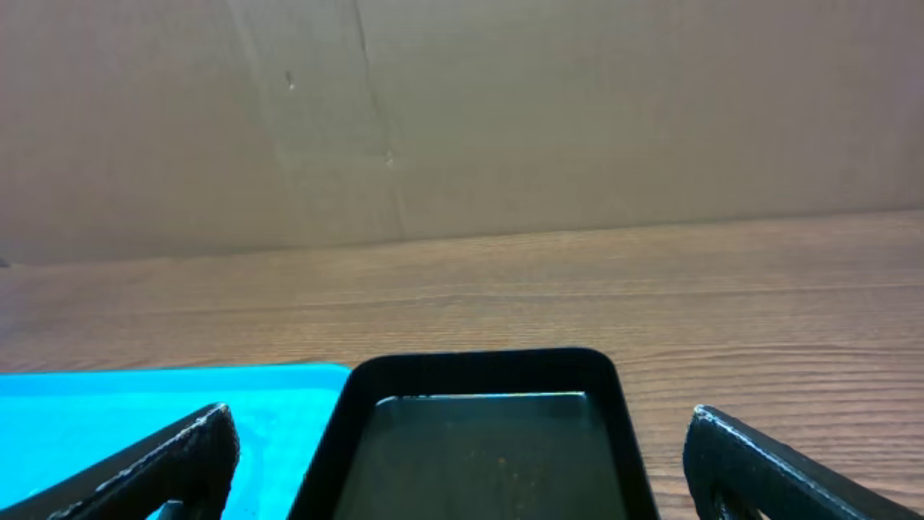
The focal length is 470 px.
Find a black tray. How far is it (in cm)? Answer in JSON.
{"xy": [485, 435], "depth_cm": 32.2}
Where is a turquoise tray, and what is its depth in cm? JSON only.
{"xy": [75, 416], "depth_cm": 39.5}
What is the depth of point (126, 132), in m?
0.63
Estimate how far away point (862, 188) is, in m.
0.55
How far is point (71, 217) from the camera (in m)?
0.70
